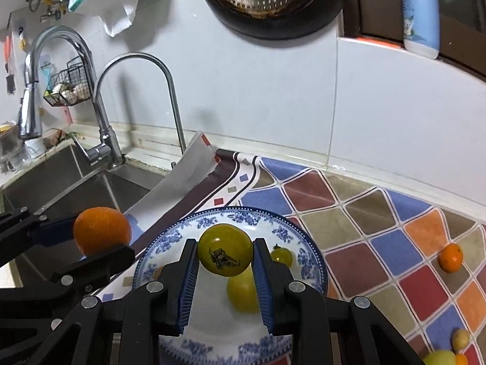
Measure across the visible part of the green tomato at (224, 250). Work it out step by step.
True span ≈ 2.8 cm
Opposite edges: (217, 274), (233, 225)
Apparent span = sqrt((233 - 217)^2 + (274 - 225)^2) = 52 px
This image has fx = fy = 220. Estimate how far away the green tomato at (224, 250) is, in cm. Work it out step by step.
Distance from the camera = focal length * true span / apparent span = 220 * 2.8 / 52 = 11.8 cm
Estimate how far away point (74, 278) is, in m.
0.087
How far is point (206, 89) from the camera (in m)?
0.388
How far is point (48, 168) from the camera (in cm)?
61.6
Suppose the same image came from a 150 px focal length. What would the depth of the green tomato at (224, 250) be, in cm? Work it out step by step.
Distance from the camera = focal length * true span / apparent span = 150 * 2.8 / 52 = 8.1 cm
